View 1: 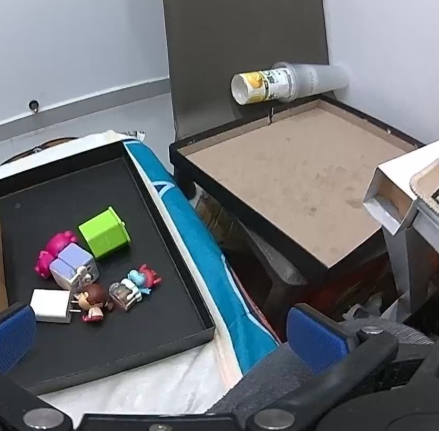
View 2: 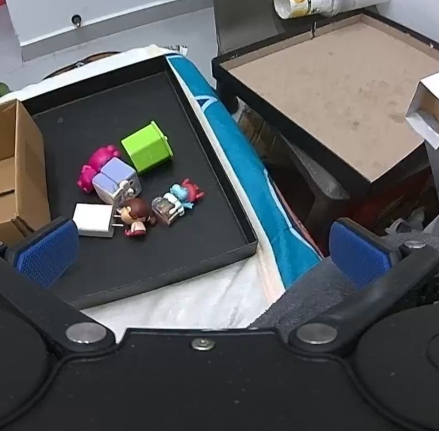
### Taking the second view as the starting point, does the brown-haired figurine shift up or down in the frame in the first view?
down

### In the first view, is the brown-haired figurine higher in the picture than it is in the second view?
no

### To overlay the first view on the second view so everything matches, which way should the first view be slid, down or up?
up

